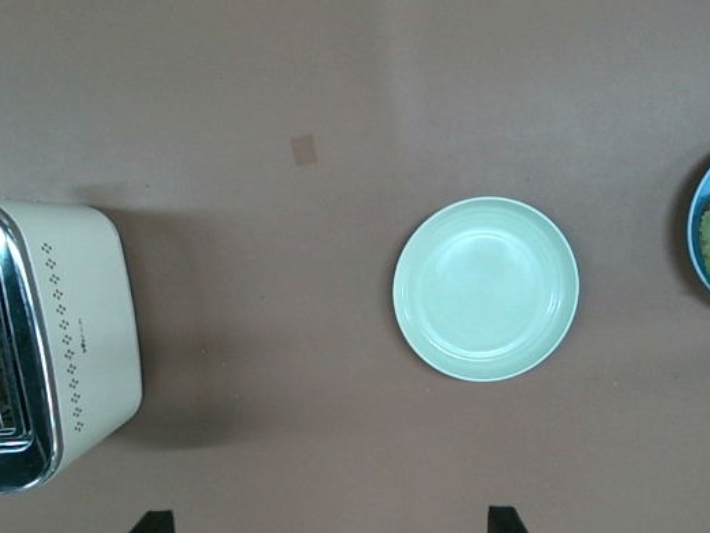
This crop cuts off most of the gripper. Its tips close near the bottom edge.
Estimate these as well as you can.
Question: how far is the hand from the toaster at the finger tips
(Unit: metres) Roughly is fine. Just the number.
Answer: 0.37

